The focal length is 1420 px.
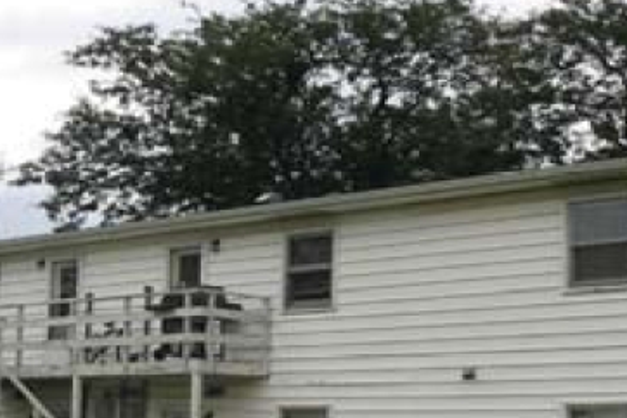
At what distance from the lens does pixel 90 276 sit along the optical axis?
76.6 feet

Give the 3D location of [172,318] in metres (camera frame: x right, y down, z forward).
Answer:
(-2.01, 1.56, 20.26)

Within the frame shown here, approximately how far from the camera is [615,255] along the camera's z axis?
17.0 meters

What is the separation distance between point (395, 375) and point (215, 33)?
81.0 ft

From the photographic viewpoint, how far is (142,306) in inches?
874

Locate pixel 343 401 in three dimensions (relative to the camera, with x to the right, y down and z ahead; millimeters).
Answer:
(415, 2637, 19332)

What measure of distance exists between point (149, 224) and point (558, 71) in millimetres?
16210

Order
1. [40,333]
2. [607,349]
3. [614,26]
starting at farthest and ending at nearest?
[614,26] → [40,333] → [607,349]

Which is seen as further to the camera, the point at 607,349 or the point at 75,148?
the point at 75,148

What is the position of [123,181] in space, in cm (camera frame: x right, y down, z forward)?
(-571, -82, 4307)

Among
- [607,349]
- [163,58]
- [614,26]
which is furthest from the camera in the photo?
[163,58]

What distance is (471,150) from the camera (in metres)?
35.3

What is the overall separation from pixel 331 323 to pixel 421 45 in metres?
22.9

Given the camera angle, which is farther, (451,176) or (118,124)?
(118,124)

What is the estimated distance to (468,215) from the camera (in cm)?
1851

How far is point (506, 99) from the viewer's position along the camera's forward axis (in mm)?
35529

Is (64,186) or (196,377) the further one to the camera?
(64,186)

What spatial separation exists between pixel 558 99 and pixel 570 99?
0.31 metres

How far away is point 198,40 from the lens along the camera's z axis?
42453 mm

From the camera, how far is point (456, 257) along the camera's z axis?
1849 centimetres

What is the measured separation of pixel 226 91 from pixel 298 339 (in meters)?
21.9

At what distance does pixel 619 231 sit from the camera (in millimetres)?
17032

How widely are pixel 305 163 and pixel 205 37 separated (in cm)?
477
